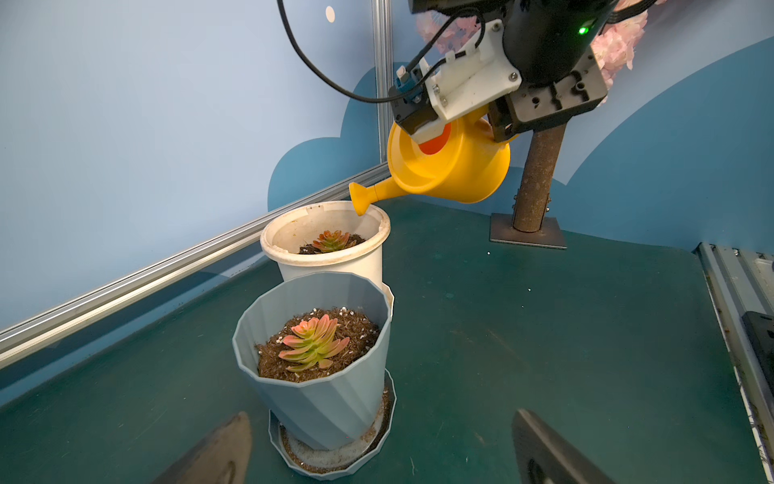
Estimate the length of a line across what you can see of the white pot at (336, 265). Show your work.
Physical span ≈ 14.6 cm
Edges: (260, 237), (382, 244)
Span in the image = √((382 − 260)² + (244 − 237)²) = 122 px
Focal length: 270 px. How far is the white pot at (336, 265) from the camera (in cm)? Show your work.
Distance from the camera = focal length × physical span / span in the image = 270 × 14.6 / 122 = 32.3 cm
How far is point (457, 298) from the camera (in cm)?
43.6
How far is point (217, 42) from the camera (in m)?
0.418
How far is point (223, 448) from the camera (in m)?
0.076
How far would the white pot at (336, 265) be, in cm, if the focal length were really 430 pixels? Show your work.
Distance from the camera = focal length × physical span / span in the image = 430 × 14.6 / 122 = 51.5 cm
